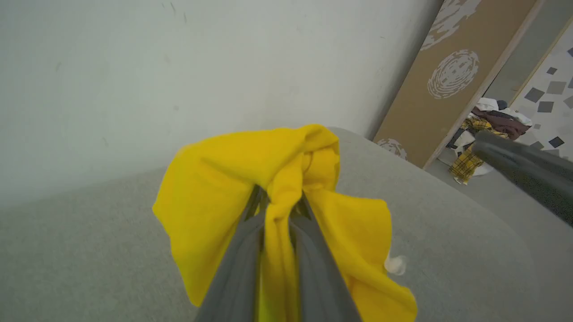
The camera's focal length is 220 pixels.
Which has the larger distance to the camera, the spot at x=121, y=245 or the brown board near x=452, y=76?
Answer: brown board near x=452, y=76
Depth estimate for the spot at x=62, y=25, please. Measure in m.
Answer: 0.264
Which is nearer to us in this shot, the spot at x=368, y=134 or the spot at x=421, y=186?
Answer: spot at x=421, y=186
